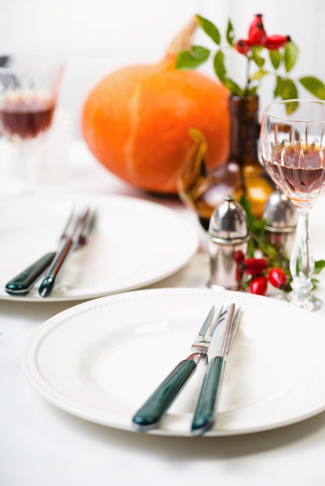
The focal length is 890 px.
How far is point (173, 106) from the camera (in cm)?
129.3
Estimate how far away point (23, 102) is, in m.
1.320
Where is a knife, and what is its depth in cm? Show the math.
Pixel: (213, 373)
Endpoints: (199, 435), (232, 304)
Size in pixels = sqrt((232 - 199)**2 + (435 - 304)**2) = 135 px
Actual size ~ 11.5 cm
Distance = focal length * actual size / size in pixels = 890 * 11.5 / 135 = 75.8 cm
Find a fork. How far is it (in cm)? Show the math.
Pixel: (177, 377)
Endpoints: (139, 429), (224, 311)
Size in pixels = sqrt((224 - 139)**2 + (429 - 311)**2) = 145 px
Actual size ~ 12.2 cm
Distance = focal length * actual size / size in pixels = 890 * 12.2 / 145 = 74.9 cm
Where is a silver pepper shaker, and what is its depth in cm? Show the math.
Pixel: (227, 243)
Endpoints: (223, 286), (231, 195)
Size in pixels = sqrt((231 - 223)**2 + (286 - 195)**2) = 91 px
Actual size ~ 10.3 cm
Distance = focal length * actual size / size in pixels = 890 * 10.3 / 91 = 100.7 cm
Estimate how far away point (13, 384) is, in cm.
84.8
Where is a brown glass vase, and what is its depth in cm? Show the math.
Pixel: (231, 170)
Endpoints: (200, 222), (258, 98)
Size in pixels = sqrt((258 - 200)**2 + (222 - 98)**2) = 137 px
Actual size ~ 17.6 cm
Distance = focal length * actual size / size in pixels = 890 * 17.6 / 137 = 114.3 cm
